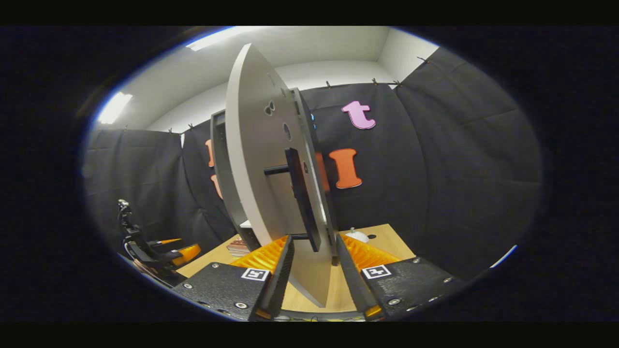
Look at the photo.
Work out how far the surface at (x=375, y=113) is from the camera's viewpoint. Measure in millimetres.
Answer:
Approximately 792 millimetres.
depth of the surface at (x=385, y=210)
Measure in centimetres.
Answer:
Approximately 86.6 centimetres.
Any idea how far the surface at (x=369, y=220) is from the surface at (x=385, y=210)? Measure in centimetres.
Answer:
Approximately 12.2 centimetres.
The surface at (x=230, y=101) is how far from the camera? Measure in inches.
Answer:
Approximately 4.5 inches.
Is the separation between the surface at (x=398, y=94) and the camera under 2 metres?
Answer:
Yes.
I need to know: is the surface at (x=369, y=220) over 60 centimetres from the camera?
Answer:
Yes.
